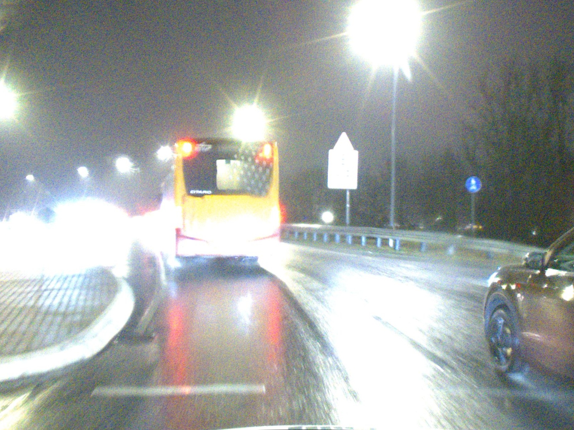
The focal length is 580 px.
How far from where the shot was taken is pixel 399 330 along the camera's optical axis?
291 inches

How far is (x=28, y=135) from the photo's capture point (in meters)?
6.06

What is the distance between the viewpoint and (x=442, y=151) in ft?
228

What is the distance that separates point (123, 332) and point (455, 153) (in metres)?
19.8

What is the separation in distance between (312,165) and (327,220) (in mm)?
2419

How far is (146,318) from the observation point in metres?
8.16

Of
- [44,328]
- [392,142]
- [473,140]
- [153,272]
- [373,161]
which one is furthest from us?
[373,161]

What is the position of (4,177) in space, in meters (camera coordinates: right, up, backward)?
(-2.79, 0.36, -5.79)

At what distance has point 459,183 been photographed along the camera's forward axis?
79.3ft

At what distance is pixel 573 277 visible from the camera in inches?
175

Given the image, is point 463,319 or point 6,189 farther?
point 463,319

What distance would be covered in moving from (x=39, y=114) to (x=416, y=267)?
10491mm

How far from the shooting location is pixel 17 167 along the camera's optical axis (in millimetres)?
6166

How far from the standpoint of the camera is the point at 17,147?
6137mm

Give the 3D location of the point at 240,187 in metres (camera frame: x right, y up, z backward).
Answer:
(-1.06, 0.60, -13.33)

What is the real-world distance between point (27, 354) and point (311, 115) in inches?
832

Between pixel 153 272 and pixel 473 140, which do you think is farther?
pixel 473 140

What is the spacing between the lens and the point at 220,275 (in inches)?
525

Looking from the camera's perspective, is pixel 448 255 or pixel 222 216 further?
pixel 448 255

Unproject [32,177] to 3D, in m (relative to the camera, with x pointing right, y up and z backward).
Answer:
(-2.69, 0.38, -6.21)

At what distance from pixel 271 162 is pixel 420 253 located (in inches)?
236

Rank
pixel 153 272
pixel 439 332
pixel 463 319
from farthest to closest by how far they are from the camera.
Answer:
pixel 153 272, pixel 463 319, pixel 439 332

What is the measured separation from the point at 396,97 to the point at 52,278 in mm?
14905
